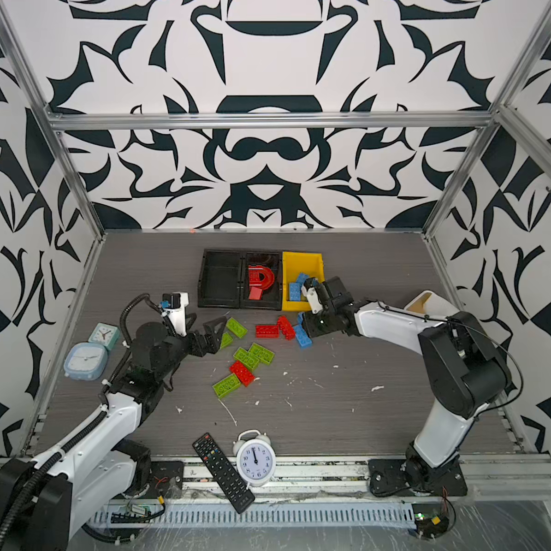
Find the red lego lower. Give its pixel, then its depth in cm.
(246, 377), 88.8 cm
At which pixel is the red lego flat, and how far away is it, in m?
(263, 331), 0.979 m
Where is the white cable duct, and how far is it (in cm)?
(184, 514), 71.7 cm
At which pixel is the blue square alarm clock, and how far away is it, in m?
(83, 361), 0.898 m
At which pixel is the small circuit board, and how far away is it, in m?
(427, 525), 0.719 m
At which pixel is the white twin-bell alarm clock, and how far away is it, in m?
(253, 450), 0.768 m
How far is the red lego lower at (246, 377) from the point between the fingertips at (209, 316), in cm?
19.2
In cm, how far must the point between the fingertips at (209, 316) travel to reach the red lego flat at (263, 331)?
20.9
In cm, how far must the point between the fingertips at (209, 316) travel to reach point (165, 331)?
19.1
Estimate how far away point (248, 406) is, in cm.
86.1
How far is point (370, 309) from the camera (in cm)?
67.8
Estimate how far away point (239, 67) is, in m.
0.86
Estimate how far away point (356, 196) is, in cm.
119.6
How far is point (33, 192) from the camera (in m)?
0.93
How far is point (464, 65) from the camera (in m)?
0.87
